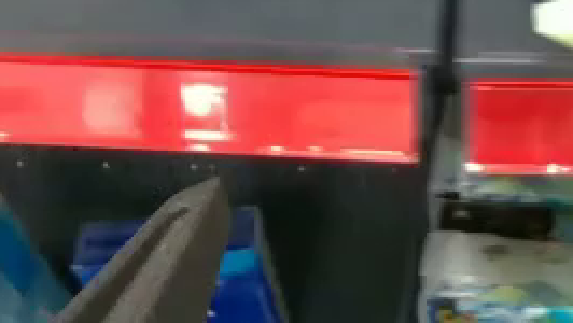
Pixel (563, 141) has a depth from the camera of 0.284 meters.
The Euclidean distance from pixel (156, 50) to pixel (128, 67) measures 0.014 meters.
The camera is separated from pixel (388, 250) by 0.741 meters.
Taking depth into account, pixel (563, 141) and pixel (563, 125) are 0.006 meters apart.
From the lens, pixel (156, 50) is about 0.331 meters away.
Comparing pixel (162, 89) and pixel (563, 125), the more distant object is pixel (162, 89).
The distance of pixel (169, 72) from pixel (162, 89) is about 0.008 meters.
